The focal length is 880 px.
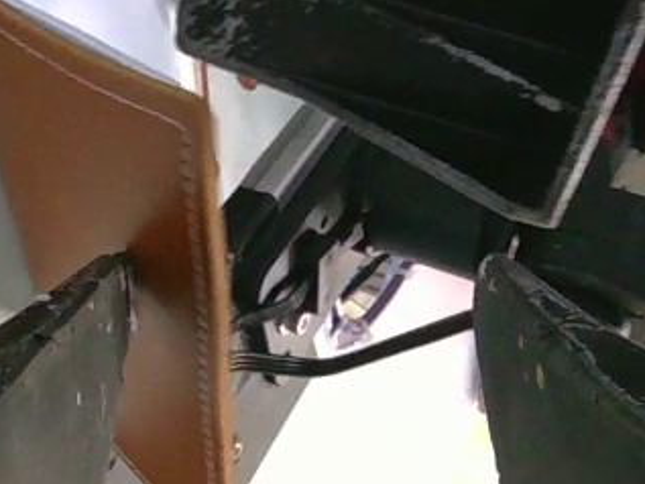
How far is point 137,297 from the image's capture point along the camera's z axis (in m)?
0.16

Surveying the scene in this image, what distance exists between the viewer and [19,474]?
9.1cm

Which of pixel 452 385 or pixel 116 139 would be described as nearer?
pixel 116 139

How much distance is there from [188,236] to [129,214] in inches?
0.70

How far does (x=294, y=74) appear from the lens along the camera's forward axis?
0.17 metres

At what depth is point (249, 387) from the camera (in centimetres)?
35.5

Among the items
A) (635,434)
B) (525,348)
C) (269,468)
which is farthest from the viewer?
(269,468)

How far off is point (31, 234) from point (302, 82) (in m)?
0.07

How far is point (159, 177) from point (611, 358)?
0.07 meters

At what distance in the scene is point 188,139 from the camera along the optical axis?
0.404ft

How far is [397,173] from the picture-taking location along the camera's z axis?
0.36 metres

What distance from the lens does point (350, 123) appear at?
16.4cm

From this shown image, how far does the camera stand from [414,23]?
150mm

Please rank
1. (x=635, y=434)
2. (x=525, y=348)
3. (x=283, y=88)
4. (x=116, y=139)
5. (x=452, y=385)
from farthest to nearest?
(x=452, y=385), (x=283, y=88), (x=116, y=139), (x=525, y=348), (x=635, y=434)

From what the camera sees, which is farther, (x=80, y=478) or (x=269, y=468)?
(x=269, y=468)

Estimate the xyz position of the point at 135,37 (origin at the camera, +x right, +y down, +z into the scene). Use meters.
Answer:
(-0.048, -0.052, 0.219)

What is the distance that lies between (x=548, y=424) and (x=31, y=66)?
0.10 meters

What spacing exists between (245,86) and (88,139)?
0.462 feet

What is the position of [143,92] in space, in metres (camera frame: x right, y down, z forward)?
(-0.026, -0.022, 0.125)

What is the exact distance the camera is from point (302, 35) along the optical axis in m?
0.16

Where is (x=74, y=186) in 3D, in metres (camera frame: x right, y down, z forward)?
(-0.046, -0.011, 0.161)

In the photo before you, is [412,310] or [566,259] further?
[412,310]

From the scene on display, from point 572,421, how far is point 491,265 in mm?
48
